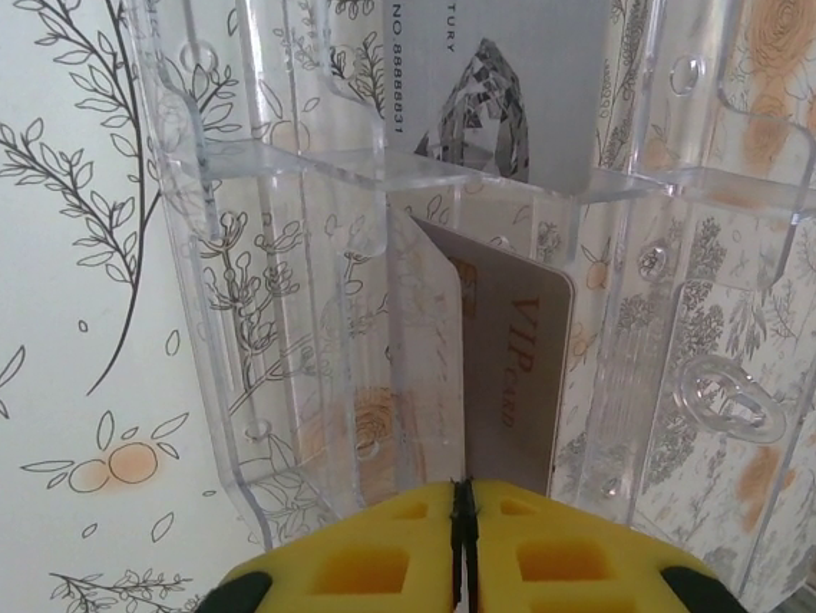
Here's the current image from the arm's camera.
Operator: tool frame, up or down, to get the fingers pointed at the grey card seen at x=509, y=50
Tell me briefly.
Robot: The gripper should go up.
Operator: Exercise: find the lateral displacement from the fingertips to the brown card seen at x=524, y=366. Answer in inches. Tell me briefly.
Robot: My estimate is 0.5 inches right.
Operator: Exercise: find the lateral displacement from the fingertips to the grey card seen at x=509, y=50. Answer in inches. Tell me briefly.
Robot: My estimate is 0.3 inches right.
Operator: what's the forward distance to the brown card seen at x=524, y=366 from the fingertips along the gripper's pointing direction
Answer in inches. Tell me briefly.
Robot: Something like 0.9 inches.
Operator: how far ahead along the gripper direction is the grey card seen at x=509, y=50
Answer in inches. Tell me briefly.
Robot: Roughly 1.1 inches.
